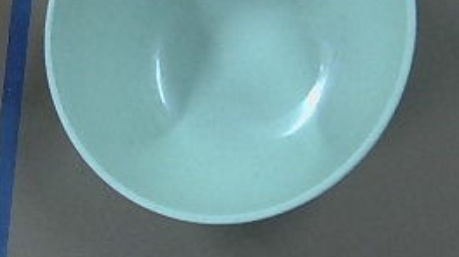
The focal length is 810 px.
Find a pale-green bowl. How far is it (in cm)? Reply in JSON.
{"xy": [232, 21], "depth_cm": 33.5}
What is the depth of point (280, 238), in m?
0.329
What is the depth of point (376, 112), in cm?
27.3
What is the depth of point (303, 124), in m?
0.324
